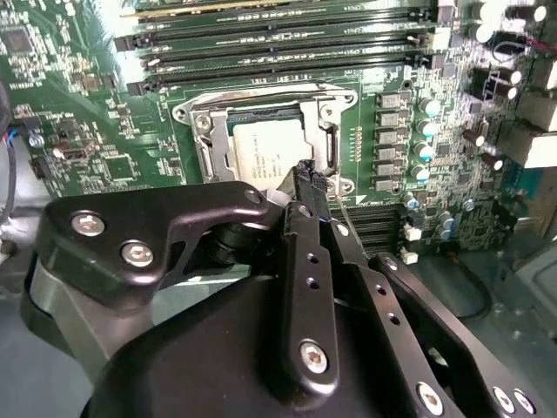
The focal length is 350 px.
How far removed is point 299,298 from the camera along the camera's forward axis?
0.250 feet

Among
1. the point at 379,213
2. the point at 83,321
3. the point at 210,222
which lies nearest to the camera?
the point at 83,321

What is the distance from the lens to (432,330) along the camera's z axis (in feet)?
0.32

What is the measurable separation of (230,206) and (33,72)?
157mm

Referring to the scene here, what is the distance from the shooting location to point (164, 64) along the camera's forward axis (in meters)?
0.17

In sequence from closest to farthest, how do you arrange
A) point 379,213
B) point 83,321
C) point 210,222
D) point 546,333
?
point 83,321 → point 210,222 → point 546,333 → point 379,213

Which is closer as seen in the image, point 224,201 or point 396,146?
point 224,201

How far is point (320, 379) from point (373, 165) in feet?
0.56

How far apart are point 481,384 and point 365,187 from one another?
15.1cm

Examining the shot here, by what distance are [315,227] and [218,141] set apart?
0.336ft

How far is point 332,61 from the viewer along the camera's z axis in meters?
0.18

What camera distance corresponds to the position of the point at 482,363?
8.6cm

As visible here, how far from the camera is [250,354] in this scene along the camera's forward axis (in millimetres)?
67

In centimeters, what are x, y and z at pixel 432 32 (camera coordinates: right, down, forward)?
(7.5, -8.4, 16.4)

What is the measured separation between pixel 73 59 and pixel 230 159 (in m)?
0.10

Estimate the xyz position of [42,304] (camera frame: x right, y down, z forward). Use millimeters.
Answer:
(-51, 21, 73)

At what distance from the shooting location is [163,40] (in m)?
0.17

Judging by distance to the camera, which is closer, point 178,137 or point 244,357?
point 244,357

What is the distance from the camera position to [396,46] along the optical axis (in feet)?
0.57

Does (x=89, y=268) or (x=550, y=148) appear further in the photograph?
(x=550, y=148)

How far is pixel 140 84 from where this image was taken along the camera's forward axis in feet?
0.55

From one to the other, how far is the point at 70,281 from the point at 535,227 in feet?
0.80

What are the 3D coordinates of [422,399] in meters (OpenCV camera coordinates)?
(0.027, 0.036, 0.064)
